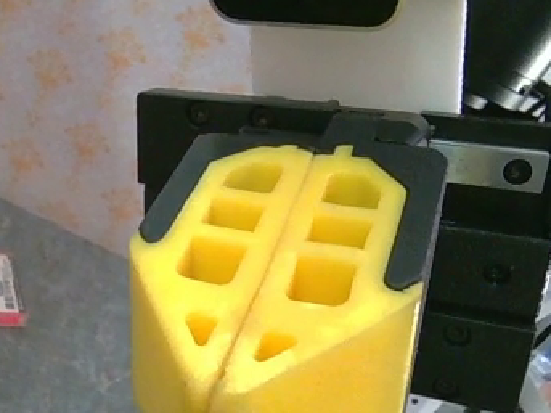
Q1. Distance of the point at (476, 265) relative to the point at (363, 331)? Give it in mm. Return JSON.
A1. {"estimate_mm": 68}

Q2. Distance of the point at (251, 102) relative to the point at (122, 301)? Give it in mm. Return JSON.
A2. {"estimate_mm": 602}

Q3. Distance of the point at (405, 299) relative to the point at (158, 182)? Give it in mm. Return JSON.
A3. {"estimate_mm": 85}

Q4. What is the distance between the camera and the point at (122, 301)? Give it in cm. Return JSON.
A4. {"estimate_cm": 71.1}

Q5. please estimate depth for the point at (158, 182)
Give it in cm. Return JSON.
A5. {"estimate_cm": 16.1}

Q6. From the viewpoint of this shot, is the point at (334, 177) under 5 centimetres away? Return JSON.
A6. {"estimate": false}

